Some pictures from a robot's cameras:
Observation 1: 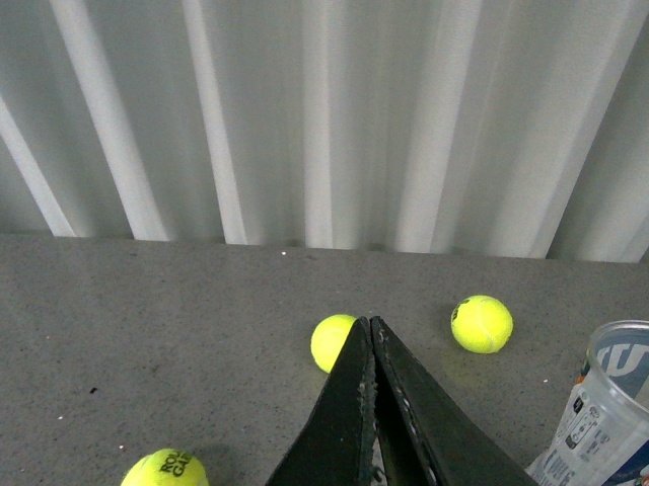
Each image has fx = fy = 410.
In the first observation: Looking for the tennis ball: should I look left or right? right
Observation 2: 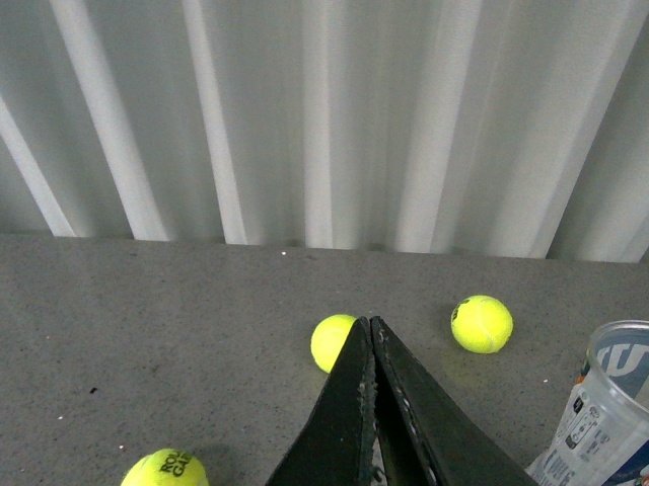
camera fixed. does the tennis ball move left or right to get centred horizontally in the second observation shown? left
